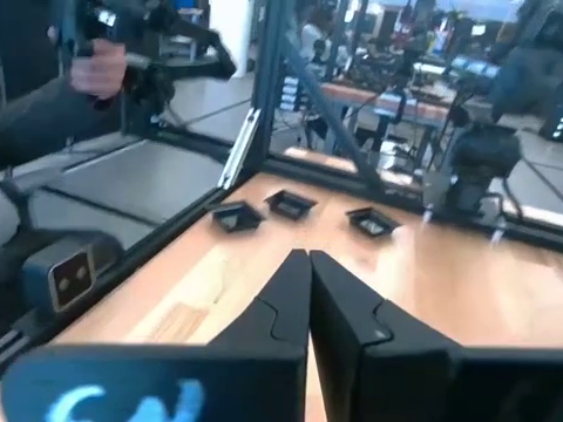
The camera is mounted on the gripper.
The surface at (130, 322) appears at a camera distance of 320 mm.
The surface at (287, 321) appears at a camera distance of 65 mm.
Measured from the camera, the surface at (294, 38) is 583 mm away.
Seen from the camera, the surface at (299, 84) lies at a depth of 626 mm.
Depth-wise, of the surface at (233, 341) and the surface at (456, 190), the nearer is the surface at (233, 341).
